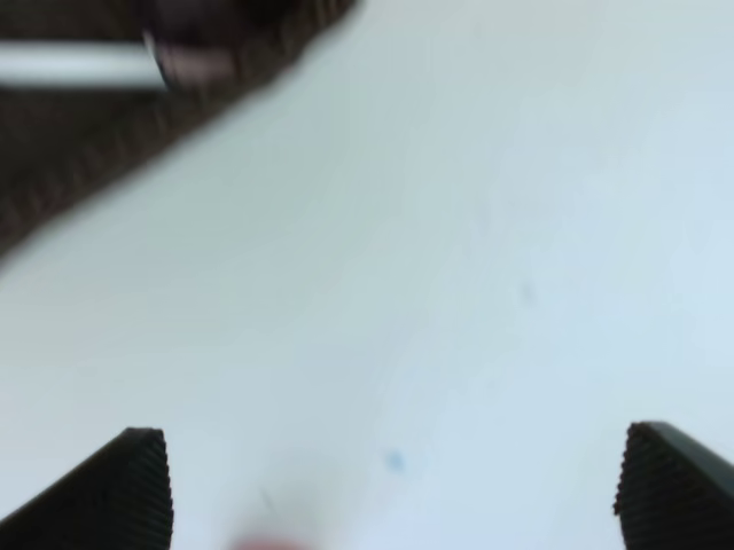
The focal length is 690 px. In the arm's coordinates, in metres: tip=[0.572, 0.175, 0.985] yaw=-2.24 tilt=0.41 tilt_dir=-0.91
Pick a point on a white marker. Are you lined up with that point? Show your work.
White marker: at (75, 65)
Going straight down, the gripper lands at: (329, 332)
Offset right in the picture ≈ -0.129 m
Offset up in the picture ≈ 0.140 m
Picture right, in the arm's axes = (cos(yaw), sin(yaw)) = (cos(-2.24), sin(-2.24)) = (-0.620, -0.784)
Picture up, in the arm's axes = (-sin(yaw), cos(yaw)) = (0.784, -0.620)
Move = offset right × picture right + offset up × picture up = -0.129 × (-0.620, -0.784) + 0.140 × (0.784, -0.620) = (0.190, 0.014) m
Target = tip + move = (0.572, 0.175) + (0.190, 0.014) = (0.762, 0.189) m
Length of the move = √(0.190² + 0.014²) = 0.191 m
Lined up (within 0.02 m)? 0.191 ≥ 0.02, so no
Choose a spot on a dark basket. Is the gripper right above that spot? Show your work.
Dark basket: at (69, 159)
Going straight down, the gripper lands at: (329, 332)
Offset right in the picture ≈ -0.134 m
Offset up in the picture ≈ 0.093 m
Picture right, in the arm's axes = (cos(yaw), sin(yaw)) = (cos(-2.24), sin(-2.24)) = (-0.620, -0.784)
Picture up, in the arm's axes = (-sin(yaw), cos(yaw)) = (0.784, -0.620)
Move = offset right × picture right + offset up × picture up = -0.134 × (-0.620, -0.784) + 0.093 × (0.784, -0.620) = (0.156, 0.047) m
Target = tip + move = (0.572, 0.175) + (0.156, 0.047) = (0.728, 0.222) m
Length of the move = √(0.156² + 0.047²) = 0.163 m
Lined up (within 0.02 m)? 0.163 ≥ 0.02, so no
